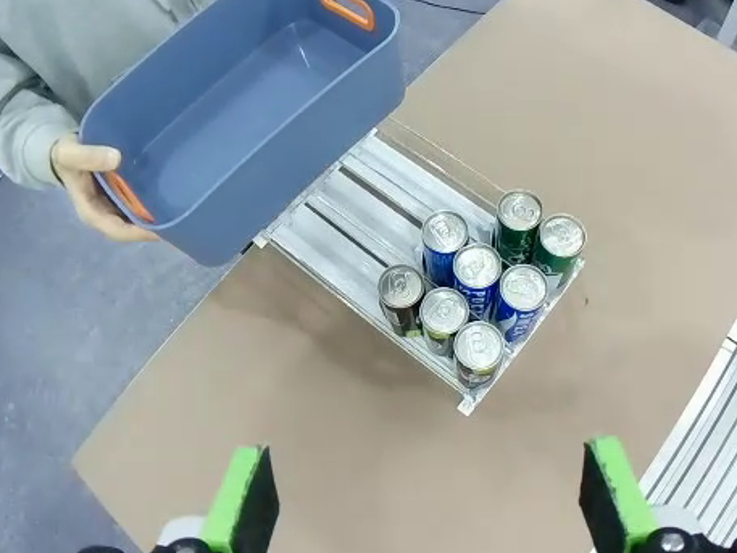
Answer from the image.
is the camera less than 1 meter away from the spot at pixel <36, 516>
no

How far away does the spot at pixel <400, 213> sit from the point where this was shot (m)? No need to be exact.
about 0.8 meters

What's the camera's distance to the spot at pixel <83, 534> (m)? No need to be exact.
about 1.5 meters

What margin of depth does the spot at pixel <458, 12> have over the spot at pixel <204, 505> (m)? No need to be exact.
about 1.4 meters

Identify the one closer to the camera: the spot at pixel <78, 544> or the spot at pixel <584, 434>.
the spot at pixel <584, 434>

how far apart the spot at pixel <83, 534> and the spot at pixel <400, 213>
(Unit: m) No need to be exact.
about 1.5 meters

